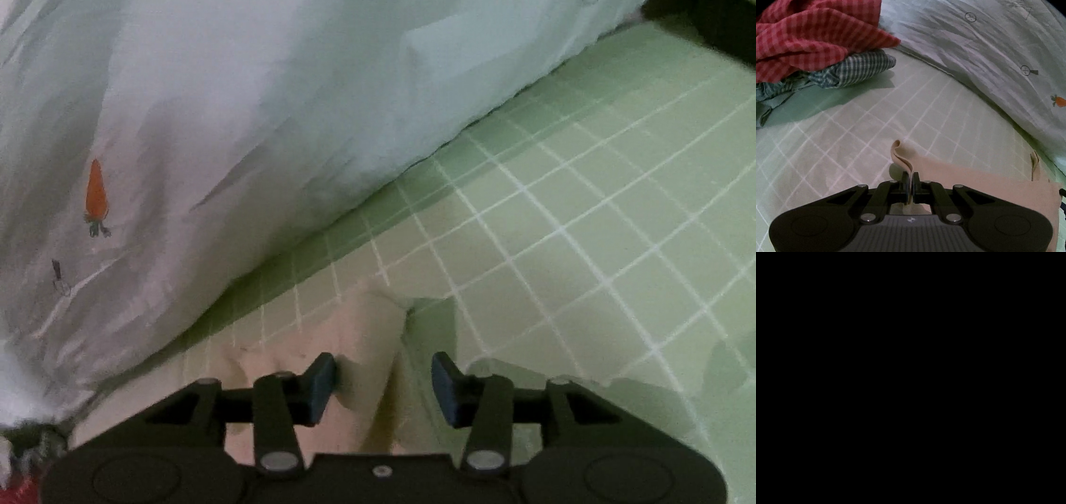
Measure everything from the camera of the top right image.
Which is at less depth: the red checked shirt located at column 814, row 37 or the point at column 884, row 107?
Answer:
the red checked shirt located at column 814, row 37
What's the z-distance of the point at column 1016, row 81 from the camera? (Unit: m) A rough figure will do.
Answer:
about 0.27 m
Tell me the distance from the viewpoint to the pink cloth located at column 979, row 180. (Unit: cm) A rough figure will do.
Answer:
about 19 cm
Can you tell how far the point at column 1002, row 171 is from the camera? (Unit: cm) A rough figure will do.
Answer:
about 23 cm
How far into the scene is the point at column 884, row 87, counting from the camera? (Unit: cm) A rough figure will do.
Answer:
about 27 cm
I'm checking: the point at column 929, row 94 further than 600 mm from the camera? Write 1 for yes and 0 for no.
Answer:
0
